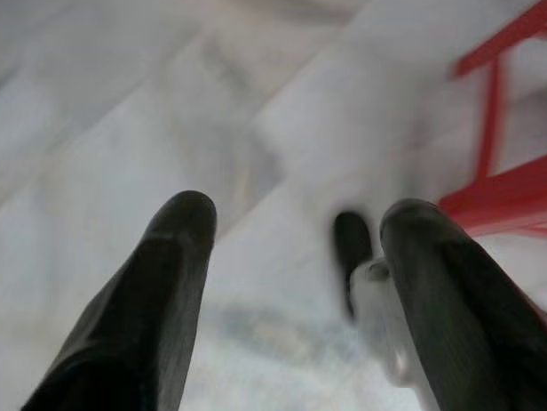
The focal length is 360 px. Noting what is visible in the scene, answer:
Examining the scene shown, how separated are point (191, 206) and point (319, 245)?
0.550m

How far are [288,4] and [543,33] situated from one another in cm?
47.5

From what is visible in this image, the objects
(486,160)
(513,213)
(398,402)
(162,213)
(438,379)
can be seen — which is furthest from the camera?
(398,402)

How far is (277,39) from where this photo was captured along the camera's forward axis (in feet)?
2.349

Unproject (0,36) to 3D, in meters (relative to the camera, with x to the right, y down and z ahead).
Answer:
(-0.652, -0.402, 0.850)

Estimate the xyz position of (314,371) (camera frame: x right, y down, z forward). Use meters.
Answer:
(0.070, 0.282, 0.611)

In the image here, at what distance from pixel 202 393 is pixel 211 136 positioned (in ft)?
1.490

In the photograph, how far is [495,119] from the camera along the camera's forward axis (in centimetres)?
50.5

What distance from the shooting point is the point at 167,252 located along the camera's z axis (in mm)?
72

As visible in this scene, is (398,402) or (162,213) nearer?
(162,213)

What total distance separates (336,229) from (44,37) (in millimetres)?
816

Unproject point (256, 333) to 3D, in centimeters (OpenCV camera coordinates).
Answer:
(-3.0, 22.1, 62.3)

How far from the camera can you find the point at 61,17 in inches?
33.25

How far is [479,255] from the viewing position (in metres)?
0.070

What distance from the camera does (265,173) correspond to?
65.0cm

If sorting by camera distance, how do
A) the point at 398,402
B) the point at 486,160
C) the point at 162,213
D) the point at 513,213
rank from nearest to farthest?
the point at 162,213
the point at 513,213
the point at 486,160
the point at 398,402

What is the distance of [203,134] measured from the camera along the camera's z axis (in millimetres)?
672

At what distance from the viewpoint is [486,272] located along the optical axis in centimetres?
6.6

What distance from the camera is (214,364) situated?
62.2 cm

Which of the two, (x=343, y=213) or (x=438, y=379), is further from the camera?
(x=343, y=213)

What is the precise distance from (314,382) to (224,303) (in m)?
0.203

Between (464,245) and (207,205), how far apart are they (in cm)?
6.5
